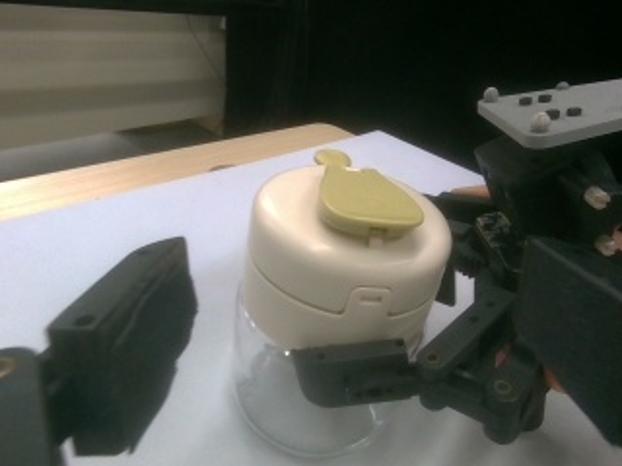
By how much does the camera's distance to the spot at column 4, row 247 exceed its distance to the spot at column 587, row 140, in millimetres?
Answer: 143 mm
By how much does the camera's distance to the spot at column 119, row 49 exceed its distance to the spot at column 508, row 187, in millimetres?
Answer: 1195 mm
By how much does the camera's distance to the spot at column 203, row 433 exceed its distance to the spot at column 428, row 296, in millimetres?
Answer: 45 mm
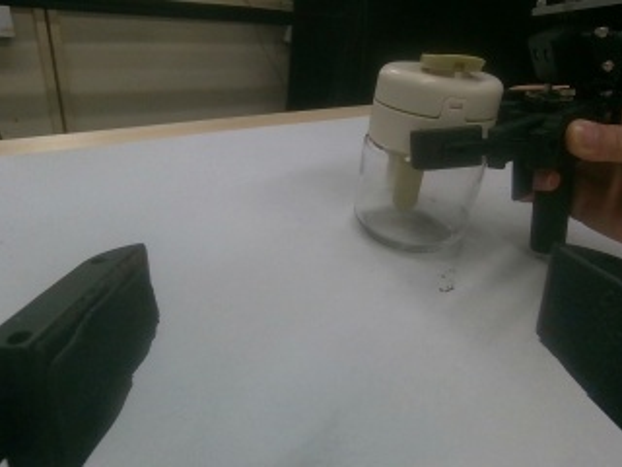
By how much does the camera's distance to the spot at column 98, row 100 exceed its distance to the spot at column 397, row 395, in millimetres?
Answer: 1191 mm
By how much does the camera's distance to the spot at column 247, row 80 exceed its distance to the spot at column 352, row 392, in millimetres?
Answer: 1501 mm
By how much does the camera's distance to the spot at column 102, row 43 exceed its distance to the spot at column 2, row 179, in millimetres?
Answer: 1005 mm
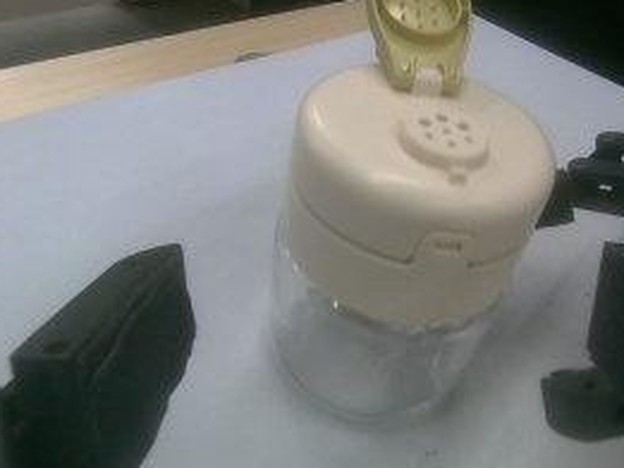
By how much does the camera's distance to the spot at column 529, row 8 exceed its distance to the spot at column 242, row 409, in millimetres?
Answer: 526 mm
